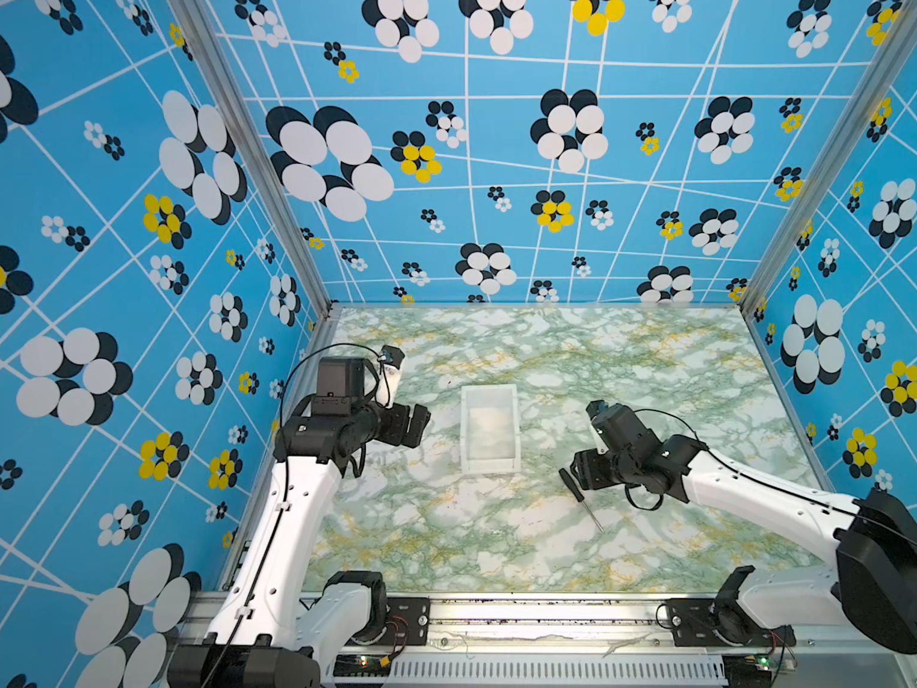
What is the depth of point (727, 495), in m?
0.538
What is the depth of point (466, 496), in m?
0.893
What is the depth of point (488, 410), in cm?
101.9
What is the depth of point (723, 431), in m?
0.981
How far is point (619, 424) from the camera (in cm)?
65.3
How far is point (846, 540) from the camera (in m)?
0.426
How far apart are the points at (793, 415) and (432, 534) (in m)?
0.877
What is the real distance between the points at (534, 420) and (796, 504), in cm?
58.3
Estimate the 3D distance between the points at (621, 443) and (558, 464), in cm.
29.8
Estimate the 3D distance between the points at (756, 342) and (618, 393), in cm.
45.4
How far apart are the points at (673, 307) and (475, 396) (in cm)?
64.5
